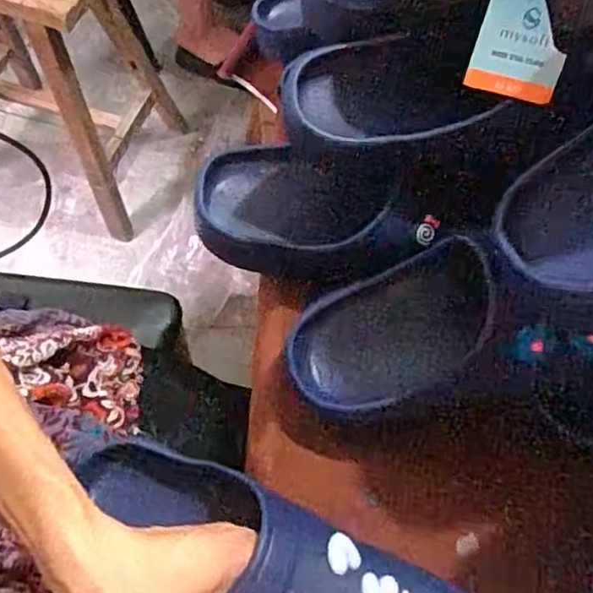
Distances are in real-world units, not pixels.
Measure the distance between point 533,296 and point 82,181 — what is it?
3.556ft

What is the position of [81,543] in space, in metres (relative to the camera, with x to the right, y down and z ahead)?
(-0.100, 0.109, 0.323)

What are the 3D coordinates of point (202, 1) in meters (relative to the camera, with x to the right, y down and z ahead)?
(-0.234, -0.734, 1.467)

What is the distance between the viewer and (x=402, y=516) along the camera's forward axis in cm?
44.6

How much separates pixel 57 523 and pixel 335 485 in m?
0.190

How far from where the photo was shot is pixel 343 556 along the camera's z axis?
357mm

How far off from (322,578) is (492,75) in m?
0.281

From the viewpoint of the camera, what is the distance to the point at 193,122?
140.7 cm

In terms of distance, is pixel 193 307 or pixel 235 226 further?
pixel 193 307

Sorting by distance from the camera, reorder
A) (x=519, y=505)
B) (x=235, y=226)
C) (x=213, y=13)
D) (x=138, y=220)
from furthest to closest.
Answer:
(x=213, y=13)
(x=138, y=220)
(x=235, y=226)
(x=519, y=505)

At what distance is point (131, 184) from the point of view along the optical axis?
4.309ft

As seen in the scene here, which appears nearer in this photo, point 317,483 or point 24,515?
point 24,515

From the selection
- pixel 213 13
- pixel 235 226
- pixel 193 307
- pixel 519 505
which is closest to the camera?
pixel 519 505

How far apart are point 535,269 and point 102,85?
1.610 metres

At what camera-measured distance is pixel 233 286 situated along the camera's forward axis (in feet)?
3.666

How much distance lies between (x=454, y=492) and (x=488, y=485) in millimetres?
22

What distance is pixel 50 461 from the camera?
33.9 cm

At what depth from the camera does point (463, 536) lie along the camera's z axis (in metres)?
0.434

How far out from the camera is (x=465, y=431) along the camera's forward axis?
1.382 ft

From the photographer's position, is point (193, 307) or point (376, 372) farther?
point (193, 307)

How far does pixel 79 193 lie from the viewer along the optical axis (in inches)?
49.66

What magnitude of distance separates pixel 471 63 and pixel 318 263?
18.1 cm

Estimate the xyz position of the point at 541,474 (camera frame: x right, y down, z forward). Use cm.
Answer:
(14.5, 9.9, 41.1)
